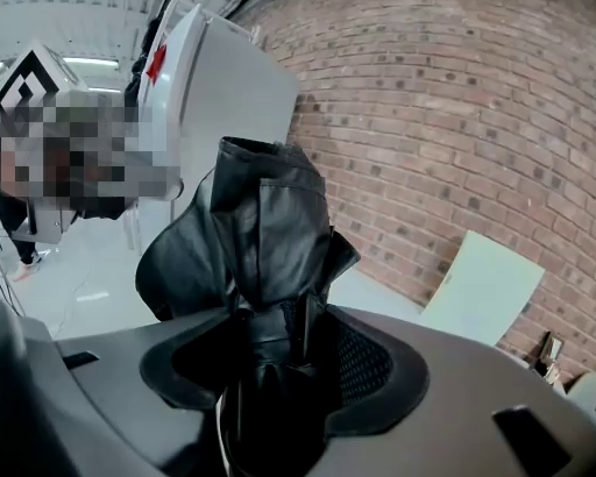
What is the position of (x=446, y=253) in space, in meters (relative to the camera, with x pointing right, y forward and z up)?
(0.515, 0.518, -0.060)

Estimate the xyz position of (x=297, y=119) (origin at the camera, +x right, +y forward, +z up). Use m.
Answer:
(0.003, 0.771, 0.598)

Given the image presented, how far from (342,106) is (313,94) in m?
0.181

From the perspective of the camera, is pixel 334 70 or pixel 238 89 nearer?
pixel 238 89

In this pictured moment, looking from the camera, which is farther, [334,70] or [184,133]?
[334,70]

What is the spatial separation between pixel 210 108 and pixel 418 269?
2.964 ft

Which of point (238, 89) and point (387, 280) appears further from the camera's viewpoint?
point (387, 280)

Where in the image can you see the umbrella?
(261, 234)

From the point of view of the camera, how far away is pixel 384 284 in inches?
26.55

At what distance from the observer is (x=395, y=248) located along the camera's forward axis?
62.8 centimetres

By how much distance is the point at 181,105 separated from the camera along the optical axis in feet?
1.174

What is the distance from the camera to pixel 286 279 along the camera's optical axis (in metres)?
0.085

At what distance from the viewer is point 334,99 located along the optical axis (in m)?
0.635

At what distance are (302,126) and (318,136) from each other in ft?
0.390

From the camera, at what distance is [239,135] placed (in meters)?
0.563

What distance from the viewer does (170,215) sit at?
49.6 centimetres

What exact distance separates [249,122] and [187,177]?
0.309m

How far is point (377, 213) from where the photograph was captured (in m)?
0.645
